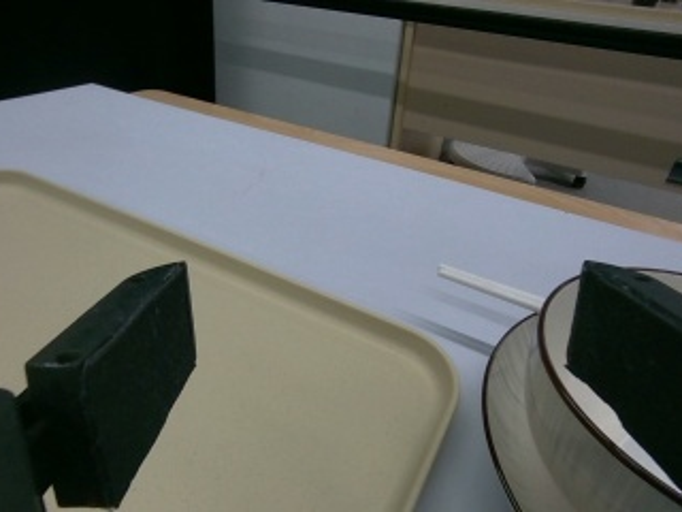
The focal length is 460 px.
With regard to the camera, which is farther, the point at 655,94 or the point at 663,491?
the point at 655,94

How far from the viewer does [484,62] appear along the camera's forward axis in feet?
4.158

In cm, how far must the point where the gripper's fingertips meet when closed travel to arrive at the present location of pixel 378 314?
13.1

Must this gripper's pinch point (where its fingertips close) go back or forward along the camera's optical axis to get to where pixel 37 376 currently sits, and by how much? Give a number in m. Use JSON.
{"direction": "back", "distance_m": 0.052}

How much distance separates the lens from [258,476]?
17.1 centimetres

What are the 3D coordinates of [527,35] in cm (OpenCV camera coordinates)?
(38.8, -45.9, 95.5)

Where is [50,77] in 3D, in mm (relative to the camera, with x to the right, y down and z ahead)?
(-672, -411, 1063)

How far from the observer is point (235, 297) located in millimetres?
259

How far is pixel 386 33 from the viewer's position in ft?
4.402

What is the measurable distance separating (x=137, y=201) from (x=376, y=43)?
120.7 cm

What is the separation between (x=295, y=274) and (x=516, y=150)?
1.222m

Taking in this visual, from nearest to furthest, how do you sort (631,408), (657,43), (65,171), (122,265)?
(631,408) → (122,265) → (65,171) → (657,43)

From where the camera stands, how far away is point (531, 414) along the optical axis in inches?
6.08

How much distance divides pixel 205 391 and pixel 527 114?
51.10 inches

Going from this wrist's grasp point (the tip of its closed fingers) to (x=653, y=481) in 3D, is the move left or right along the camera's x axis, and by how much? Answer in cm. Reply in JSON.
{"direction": "right", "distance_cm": 6.3}

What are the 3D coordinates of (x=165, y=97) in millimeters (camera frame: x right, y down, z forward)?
(-246, -223, 648)

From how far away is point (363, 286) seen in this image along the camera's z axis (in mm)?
278

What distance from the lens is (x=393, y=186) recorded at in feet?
1.334

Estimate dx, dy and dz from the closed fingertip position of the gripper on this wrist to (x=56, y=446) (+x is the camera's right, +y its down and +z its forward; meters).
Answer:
(-0.048, 0.020, -0.049)

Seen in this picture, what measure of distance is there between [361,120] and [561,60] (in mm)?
600

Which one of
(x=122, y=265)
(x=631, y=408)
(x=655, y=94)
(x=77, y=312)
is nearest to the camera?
(x=631, y=408)

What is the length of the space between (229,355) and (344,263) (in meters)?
0.105

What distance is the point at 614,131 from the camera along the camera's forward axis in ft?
3.892

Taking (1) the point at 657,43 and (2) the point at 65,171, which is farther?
(1) the point at 657,43

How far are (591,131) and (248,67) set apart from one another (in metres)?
1.107

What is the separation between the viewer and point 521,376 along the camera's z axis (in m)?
0.189

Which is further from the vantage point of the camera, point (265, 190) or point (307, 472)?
point (265, 190)
